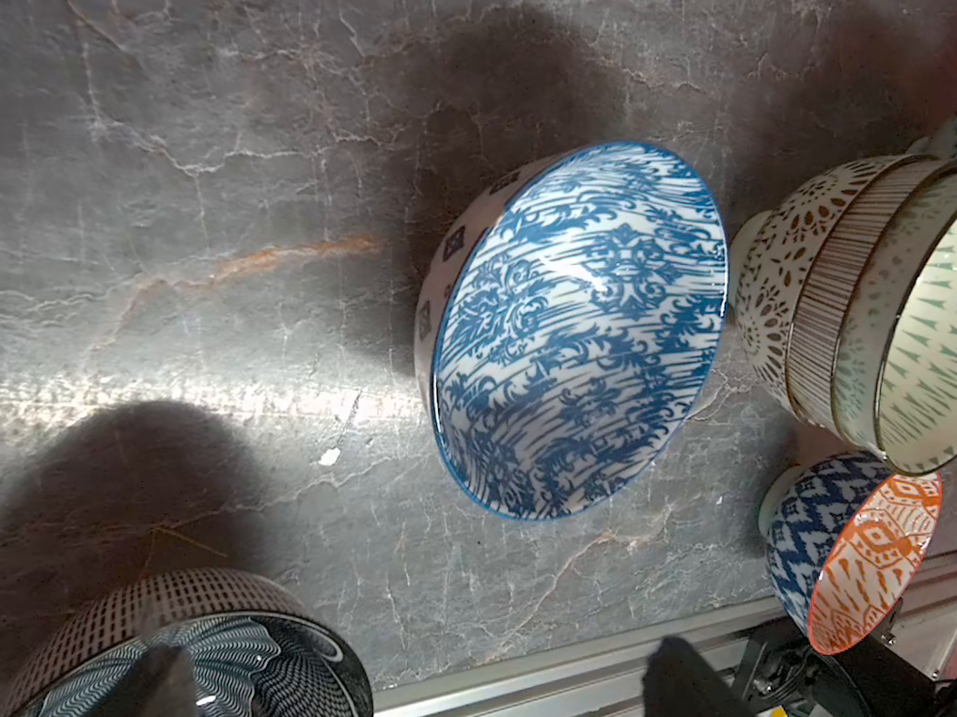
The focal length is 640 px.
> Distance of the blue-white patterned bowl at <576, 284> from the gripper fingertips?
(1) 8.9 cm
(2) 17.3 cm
(2)
